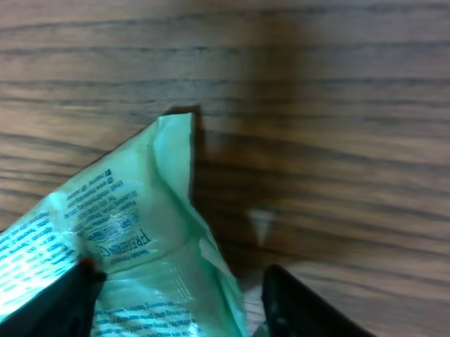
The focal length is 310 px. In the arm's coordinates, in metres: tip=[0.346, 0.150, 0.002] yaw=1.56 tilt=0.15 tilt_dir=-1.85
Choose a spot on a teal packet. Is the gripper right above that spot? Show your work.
Teal packet: at (119, 218)
Spot straight below the gripper: (181, 278)
Gap right in the picture ≈ -0.017 m
Gap up in the picture ≈ 0.022 m
Picture right, in the arm's axes = (cos(yaw), sin(yaw)) = (cos(1.56), sin(1.56)) = (0.011, 1.000)
Picture up, in the arm's axes = (-sin(yaw), cos(yaw)) = (-1.000, 0.011)
Move = gap right × picture right + gap up × picture up = -0.017 × (0.011, 1.000) + 0.022 × (-1.000, 0.011) = (-0.022, -0.017) m
New position = tip + move = (0.346, 0.150) + (-0.022, -0.017) = (0.324, 0.133) m
Distance to move = √((-0.022)² + (-0.017)²) = 0.028 m
Lined up (within 0.02 m)? 0.028 ≥ 0.02, so no
